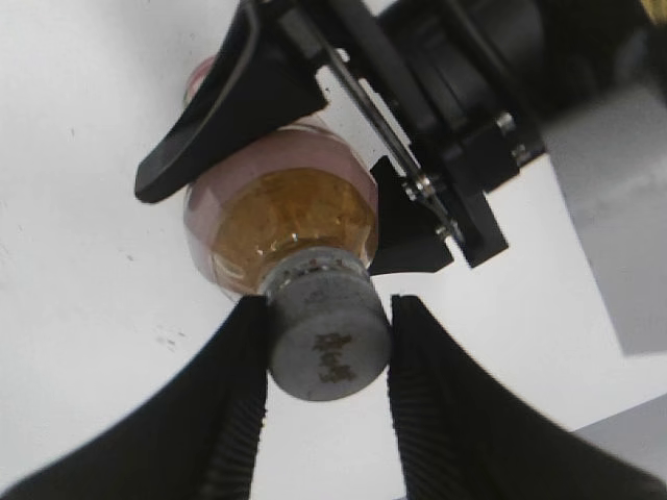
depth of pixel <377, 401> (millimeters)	441
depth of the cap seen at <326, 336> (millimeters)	108
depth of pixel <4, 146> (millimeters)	277
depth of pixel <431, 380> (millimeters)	83
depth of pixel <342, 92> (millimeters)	314
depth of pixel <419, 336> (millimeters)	97
